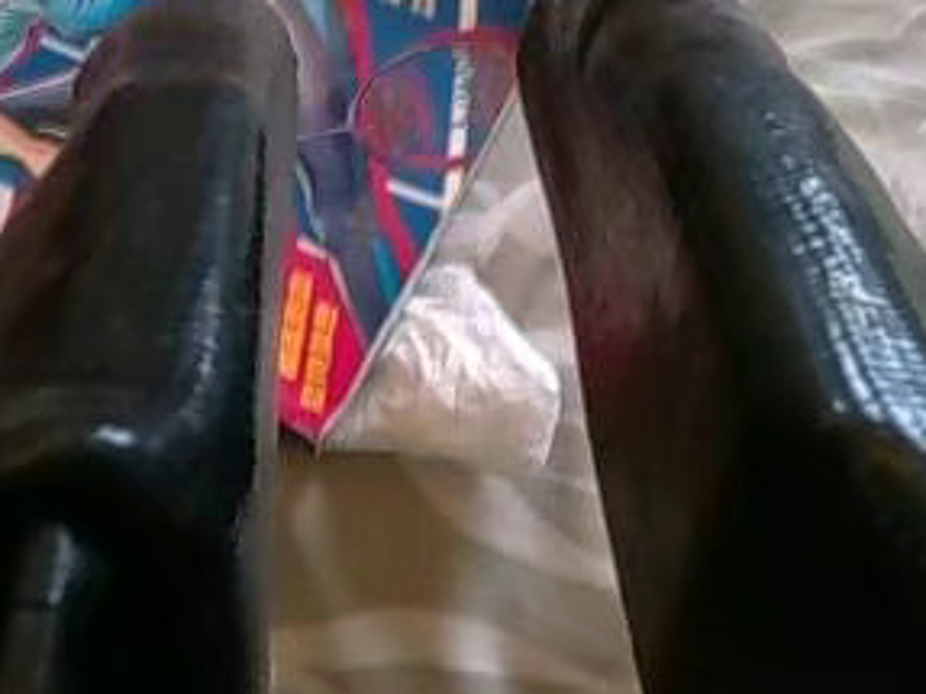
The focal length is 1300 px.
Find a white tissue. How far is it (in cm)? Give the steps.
Pixel: (459, 385)
Edge pixels: (382, 346), (549, 437)
Apparent size = √((549 − 382)² + (437 − 346)²) = 190 px
True size ≈ 4.8 cm
Depth = focal length × true size ÷ apparent size = 1300 × 4.8 ÷ 190 = 32.8 cm
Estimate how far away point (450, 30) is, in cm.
36.6
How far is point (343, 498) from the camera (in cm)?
32.2
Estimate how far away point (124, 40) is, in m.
0.09
